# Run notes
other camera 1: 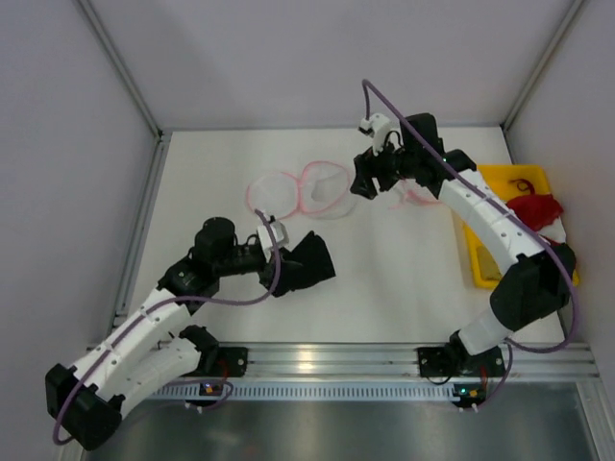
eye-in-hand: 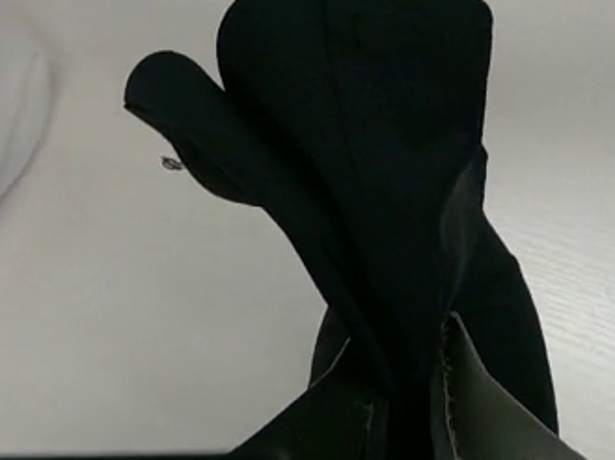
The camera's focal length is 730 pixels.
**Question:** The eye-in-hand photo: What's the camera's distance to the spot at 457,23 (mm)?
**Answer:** Its depth is about 140 millimeters.

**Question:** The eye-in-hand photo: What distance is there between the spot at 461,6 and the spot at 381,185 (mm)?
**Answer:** Around 46 millimeters, point to point.

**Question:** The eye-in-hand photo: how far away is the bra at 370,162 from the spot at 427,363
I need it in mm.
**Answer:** 36 millimeters or so.

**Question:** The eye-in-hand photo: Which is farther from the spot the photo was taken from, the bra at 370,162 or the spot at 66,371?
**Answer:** The spot at 66,371 is more distant.

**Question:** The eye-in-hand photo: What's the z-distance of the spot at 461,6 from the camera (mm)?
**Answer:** Close to 142 millimeters.

